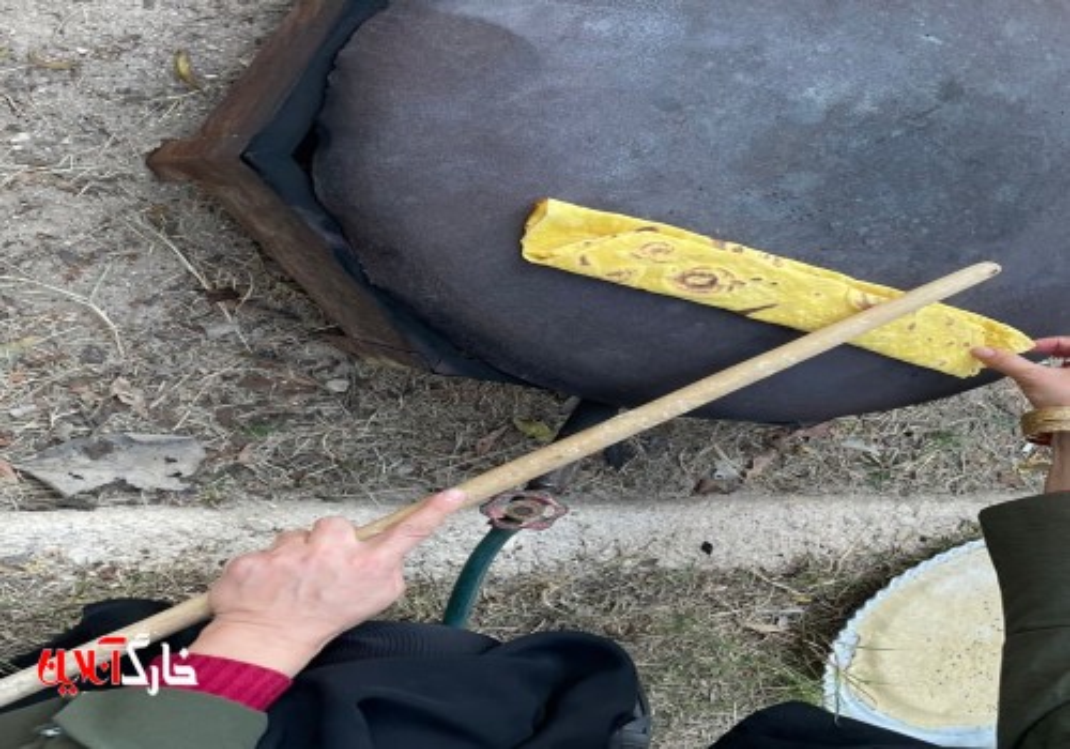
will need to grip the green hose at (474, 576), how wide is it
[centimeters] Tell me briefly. The width of the green hose at (474, 576) is 1.9 centimeters.
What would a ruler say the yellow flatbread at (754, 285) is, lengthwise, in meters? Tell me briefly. Lengthwise, the yellow flatbread at (754, 285) comes in at around 0.344 meters.
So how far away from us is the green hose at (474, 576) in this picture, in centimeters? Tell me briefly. The z-distance from the camera to the green hose at (474, 576) is 143.6 centimeters.
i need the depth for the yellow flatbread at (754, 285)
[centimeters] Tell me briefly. The camera is separated from the yellow flatbread at (754, 285) by 129.0 centimeters.
